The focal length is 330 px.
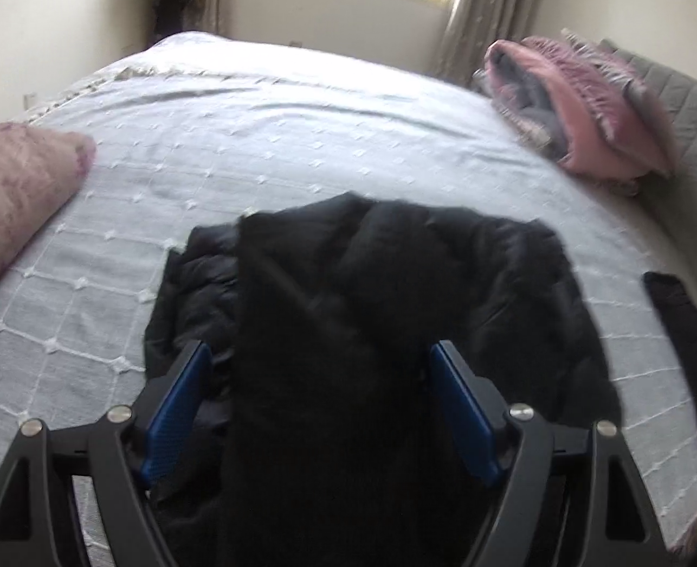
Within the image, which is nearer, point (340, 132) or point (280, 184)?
point (280, 184)

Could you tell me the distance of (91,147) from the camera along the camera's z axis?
0.31 metres

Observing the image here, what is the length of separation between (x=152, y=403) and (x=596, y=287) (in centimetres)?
61.2

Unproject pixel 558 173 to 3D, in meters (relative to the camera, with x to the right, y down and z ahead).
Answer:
(0.641, -0.312, 0.822)

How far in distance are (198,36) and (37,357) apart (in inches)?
58.37

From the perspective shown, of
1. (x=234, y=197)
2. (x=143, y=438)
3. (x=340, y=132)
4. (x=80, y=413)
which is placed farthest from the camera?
(x=340, y=132)

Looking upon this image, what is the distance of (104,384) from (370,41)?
2563 millimetres

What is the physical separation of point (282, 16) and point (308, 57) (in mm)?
1245

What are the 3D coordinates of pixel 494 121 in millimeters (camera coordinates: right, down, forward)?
(546, -571, 1031)

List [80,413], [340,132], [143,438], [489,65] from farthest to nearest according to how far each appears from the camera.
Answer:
1. [489,65]
2. [340,132]
3. [80,413]
4. [143,438]

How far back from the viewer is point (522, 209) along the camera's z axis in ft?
1.85

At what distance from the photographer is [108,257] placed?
0.27m

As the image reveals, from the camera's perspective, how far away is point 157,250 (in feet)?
0.95

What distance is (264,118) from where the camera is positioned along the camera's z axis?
55.8cm

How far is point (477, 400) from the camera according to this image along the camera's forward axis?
80mm

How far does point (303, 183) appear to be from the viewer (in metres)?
0.43

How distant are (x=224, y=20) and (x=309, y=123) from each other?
2016 mm

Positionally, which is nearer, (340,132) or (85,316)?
(85,316)

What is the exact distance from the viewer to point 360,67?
1.13 metres

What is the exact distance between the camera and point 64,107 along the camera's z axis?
458 mm

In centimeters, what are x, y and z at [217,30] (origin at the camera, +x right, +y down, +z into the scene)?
(-86.5, -172.8, 166.9)

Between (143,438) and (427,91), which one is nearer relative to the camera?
(143,438)

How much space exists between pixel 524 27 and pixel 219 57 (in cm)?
229.8
